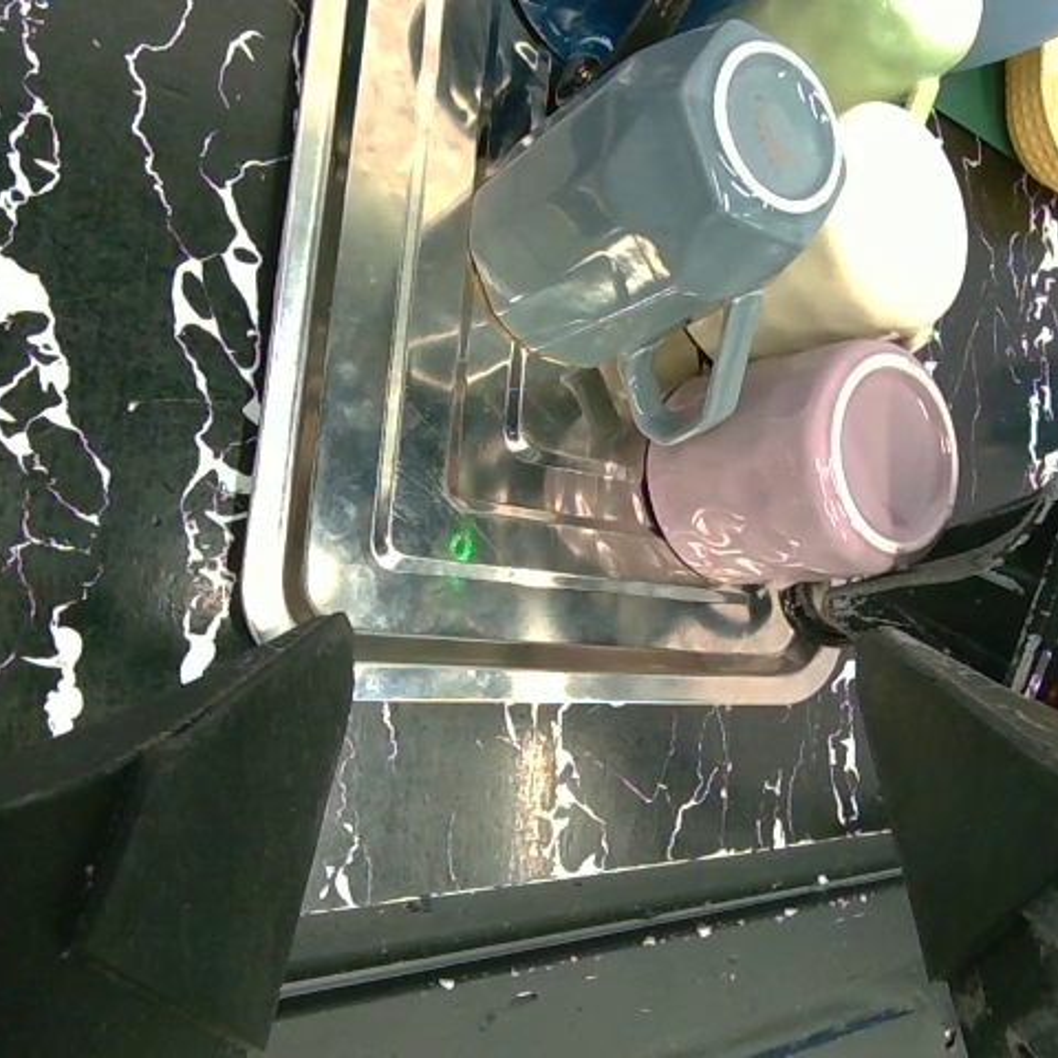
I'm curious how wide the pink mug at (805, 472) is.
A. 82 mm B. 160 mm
A
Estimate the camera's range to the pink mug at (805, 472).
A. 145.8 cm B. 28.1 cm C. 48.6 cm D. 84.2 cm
B
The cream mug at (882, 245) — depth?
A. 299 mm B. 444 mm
A
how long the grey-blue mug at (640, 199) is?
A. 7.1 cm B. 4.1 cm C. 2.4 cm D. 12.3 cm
D
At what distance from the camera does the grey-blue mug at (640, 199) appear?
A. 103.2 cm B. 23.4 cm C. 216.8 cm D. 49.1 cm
B
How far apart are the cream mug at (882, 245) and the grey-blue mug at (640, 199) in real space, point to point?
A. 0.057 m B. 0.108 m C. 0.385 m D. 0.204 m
B
